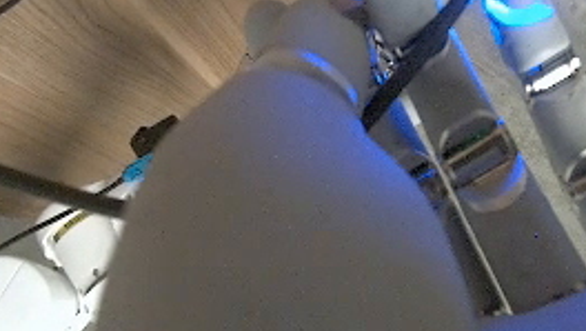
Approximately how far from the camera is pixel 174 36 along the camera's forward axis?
0.532m

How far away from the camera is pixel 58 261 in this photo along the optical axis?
362 mm

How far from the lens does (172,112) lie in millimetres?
595

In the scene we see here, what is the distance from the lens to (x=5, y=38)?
0.390 meters

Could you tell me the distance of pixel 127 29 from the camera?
1.566ft

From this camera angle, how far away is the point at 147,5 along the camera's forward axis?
0.479 metres

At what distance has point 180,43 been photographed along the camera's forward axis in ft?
1.789

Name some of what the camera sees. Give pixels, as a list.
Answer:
- cable (431, 47)

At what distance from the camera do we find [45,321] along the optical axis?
0.345 meters
